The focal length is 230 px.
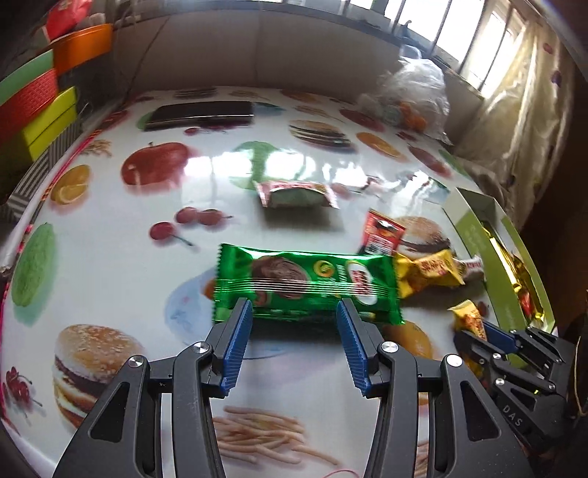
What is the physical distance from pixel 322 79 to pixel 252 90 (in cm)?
17.7

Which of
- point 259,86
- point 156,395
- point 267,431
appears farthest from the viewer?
point 259,86

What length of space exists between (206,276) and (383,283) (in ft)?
0.401

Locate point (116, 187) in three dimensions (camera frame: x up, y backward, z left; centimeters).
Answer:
(5.9, -17.0, 17.6)

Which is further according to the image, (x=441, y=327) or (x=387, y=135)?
(x=387, y=135)

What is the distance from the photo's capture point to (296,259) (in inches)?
5.84

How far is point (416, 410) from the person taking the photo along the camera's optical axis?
0.044 metres

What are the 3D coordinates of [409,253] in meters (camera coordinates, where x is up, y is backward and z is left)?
(-0.006, -0.193, -0.111)

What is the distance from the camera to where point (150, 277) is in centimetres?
13.4

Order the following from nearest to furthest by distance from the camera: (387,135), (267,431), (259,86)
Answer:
(267,431), (387,135), (259,86)

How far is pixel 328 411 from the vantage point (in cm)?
10.8

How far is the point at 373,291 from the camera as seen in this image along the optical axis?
0.143m

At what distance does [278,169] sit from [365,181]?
0.330 feet

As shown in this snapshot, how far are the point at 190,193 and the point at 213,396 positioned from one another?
0.169 m

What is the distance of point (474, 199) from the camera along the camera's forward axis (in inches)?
10.19

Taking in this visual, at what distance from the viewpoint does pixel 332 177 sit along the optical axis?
0.235 meters

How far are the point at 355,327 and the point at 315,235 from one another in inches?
4.01

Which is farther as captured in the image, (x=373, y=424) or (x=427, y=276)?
(x=427, y=276)

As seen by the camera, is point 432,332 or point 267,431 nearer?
point 267,431

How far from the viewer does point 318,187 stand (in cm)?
19.2

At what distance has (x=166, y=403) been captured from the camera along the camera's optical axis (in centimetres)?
9.2

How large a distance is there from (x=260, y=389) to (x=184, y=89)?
0.518 meters

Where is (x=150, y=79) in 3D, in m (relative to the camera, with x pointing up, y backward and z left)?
(0.368, -0.320, 0.312)
